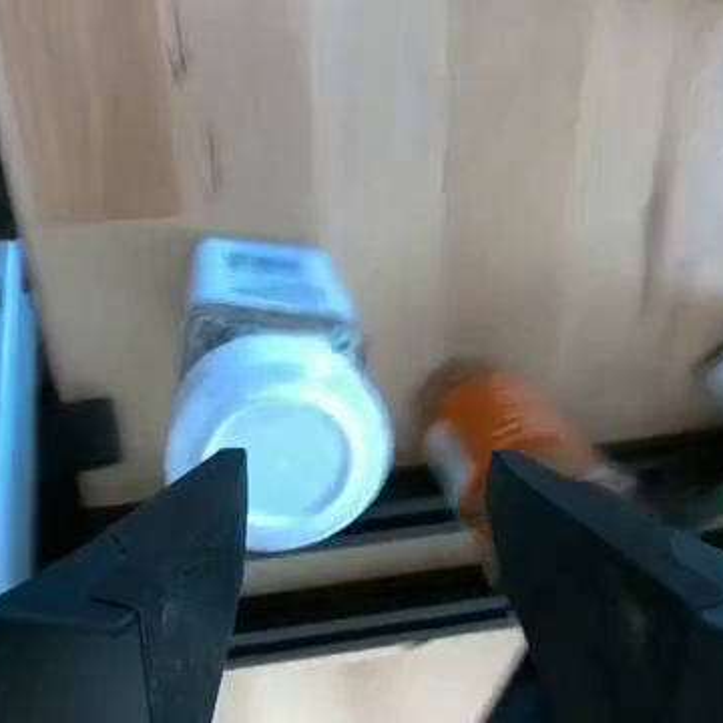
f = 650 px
Input: Is the white-capped jar at (276, 430) right of the gripper or left of it? Answer in a sentence.
Output: The white-capped jar at (276, 430) is positioned to the gripper's left.
Input: Determine the axial distance between the fingertips and the white-capped jar at (276, 430). Use centimetres. Answer in a sentence.
Output: Depth-wise, along the approach, the white-capped jar at (276, 430) lies in front of the fingers by 2.3 centimeters.
